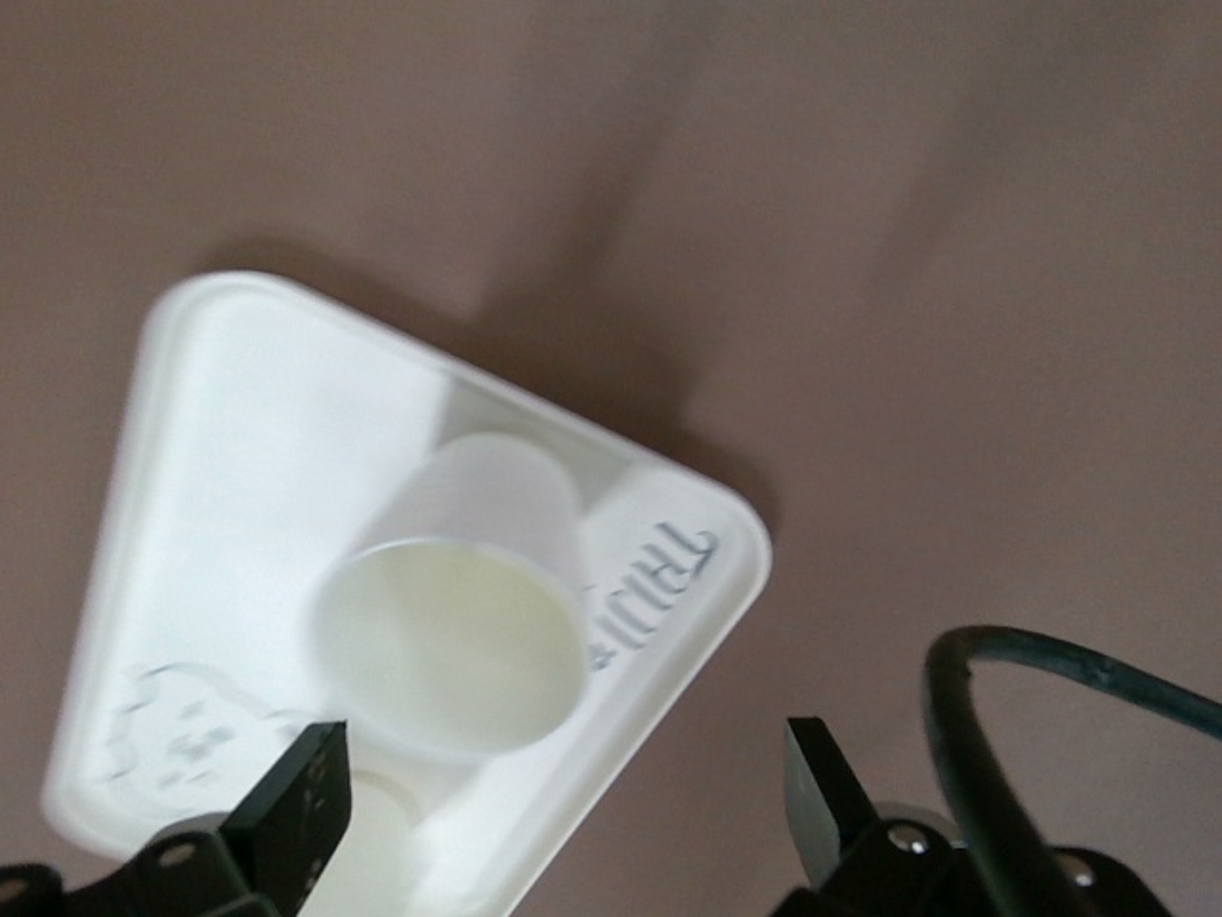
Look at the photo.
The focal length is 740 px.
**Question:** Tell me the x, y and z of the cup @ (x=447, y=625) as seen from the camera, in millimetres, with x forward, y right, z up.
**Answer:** [215, -49, -48]

